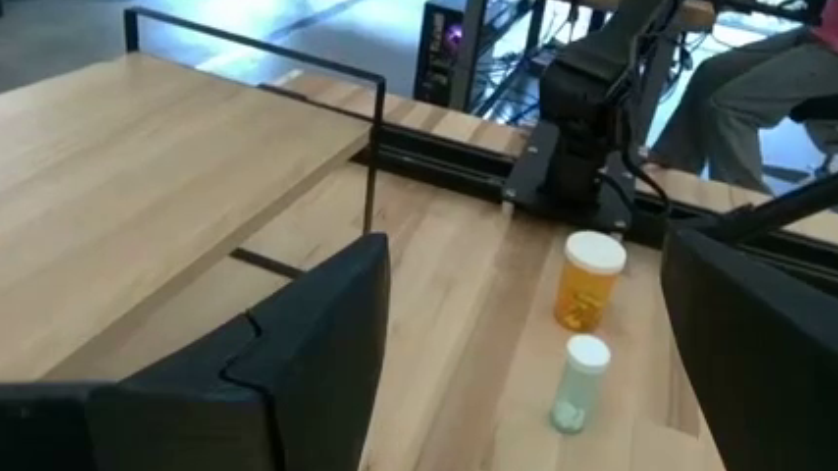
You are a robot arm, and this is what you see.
Question: How far am I from the white cap seen at (593, 252), measured at the fingertips (meters)?
Answer: 0.379 m, roughly.

